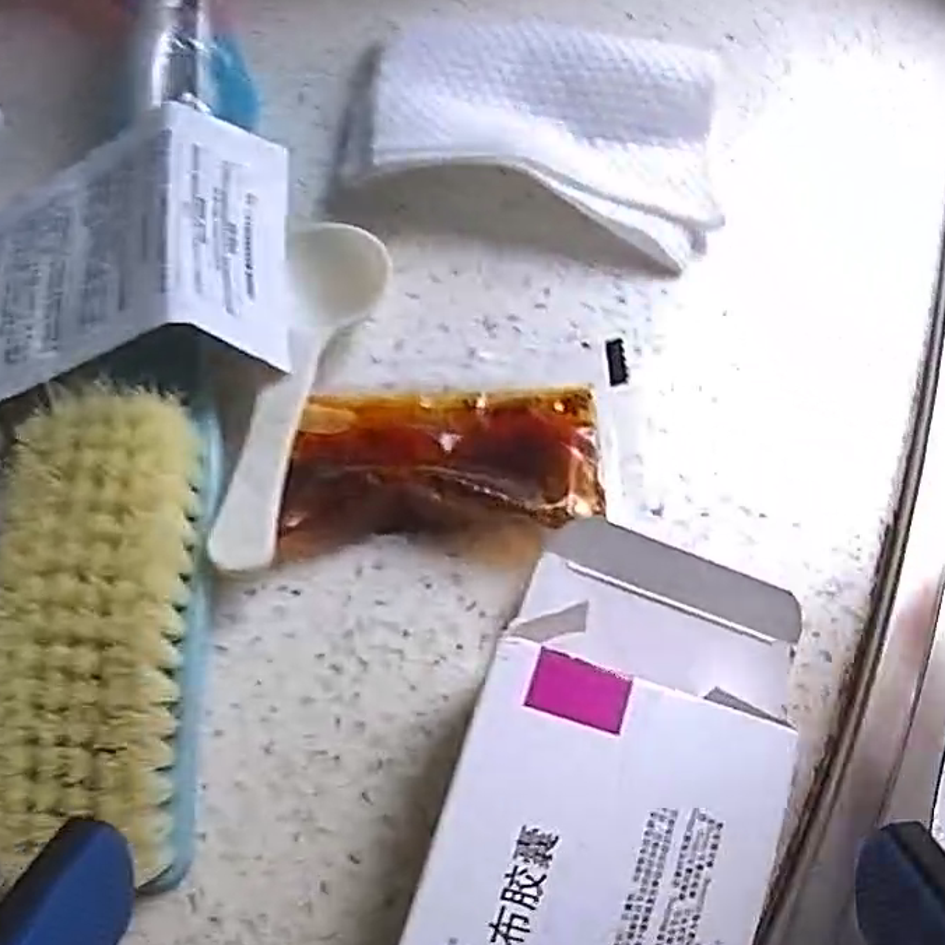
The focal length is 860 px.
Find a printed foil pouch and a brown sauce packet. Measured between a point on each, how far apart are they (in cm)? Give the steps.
Printed foil pouch: at (118, 257), depth ≈ 15.3 cm
Brown sauce packet: at (446, 470), depth ≈ 16.6 cm
Difference across the image ≈ 8.0 cm
Depth difference = 16.6 − 15.3 = 1.3 cm
Distance = √(difference across the image² + depth difference²) = √(8.0² + 1.3²) = 8.1 cm
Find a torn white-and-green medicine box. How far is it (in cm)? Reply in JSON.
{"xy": [585, 935], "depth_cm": 12.7}
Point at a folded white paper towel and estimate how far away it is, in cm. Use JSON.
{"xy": [543, 132], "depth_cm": 19.3}
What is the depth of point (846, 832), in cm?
15.8
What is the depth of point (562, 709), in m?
0.139
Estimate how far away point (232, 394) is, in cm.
16.0
